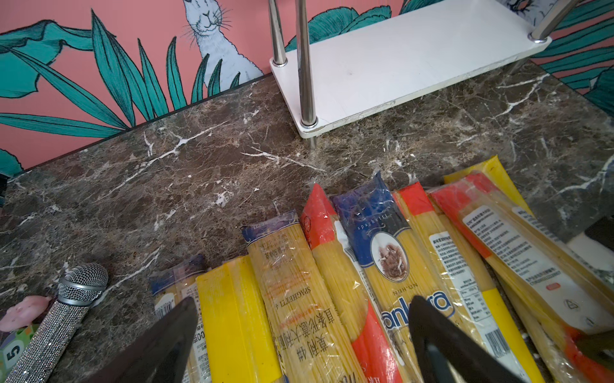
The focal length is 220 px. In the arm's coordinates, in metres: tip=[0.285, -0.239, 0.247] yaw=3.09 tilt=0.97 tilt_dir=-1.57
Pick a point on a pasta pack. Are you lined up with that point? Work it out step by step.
Pasta pack: pixel (310, 335)
Spot straight below the gripper: (309, 310)
Gap right in the image ≈ 0.001 m
Gap up in the image ≈ -0.023 m
Image right, in the arm's axes = (cos(yaw), sin(yaw)) = (cos(3.09), sin(3.09)) = (-0.999, 0.052)
Image up, in the arm's axes = (-sin(yaw), cos(yaw)) = (-0.052, -0.999)
Move = gap right × image right + gap up × image up = 0.001 × (-0.999, 0.052) + (-0.023) × (-0.052, -0.999) = (0.000, 0.023) m
Goal = tip + move = (0.285, -0.239) + (0.000, 0.023) = (0.285, -0.216) m
Length of the move = √(0.000² + 0.023²) = 0.023 m
Lined up (within 0.02 m)? 0.023 ≥ 0.02, so no
